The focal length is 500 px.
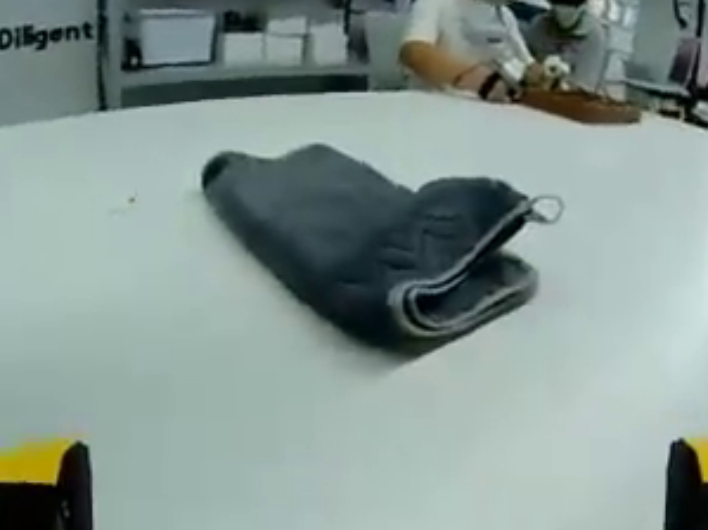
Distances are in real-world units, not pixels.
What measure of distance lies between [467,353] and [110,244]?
1.056ft

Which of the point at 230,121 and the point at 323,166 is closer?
the point at 323,166

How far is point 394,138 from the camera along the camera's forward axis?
834mm

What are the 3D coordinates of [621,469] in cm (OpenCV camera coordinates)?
(14.0, 11.2, 22.4)

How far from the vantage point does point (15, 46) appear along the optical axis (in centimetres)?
193.8

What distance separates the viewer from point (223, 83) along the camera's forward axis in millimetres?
2675

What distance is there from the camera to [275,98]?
1160 millimetres

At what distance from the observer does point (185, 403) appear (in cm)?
26.0

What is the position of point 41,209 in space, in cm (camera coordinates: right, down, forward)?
(-35.1, -5.6, 48.1)

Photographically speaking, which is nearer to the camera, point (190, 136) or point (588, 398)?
point (588, 398)

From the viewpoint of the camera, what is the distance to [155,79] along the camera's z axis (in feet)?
6.643

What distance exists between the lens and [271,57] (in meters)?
2.477

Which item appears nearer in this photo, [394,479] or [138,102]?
[394,479]

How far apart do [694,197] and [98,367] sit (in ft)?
2.753

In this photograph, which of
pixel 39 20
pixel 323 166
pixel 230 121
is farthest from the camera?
pixel 39 20

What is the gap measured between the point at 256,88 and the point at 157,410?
9.317 ft

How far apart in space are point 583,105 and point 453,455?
1243 millimetres

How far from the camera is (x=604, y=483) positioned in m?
0.216

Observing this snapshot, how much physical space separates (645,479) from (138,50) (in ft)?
8.094

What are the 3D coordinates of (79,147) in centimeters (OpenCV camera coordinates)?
(-44.7, -18.2, 70.8)

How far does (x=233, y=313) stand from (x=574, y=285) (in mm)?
283

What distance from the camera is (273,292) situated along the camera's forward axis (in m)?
0.371

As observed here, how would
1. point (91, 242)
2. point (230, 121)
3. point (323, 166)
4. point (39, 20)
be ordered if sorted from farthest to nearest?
point (39, 20) > point (230, 121) > point (323, 166) > point (91, 242)
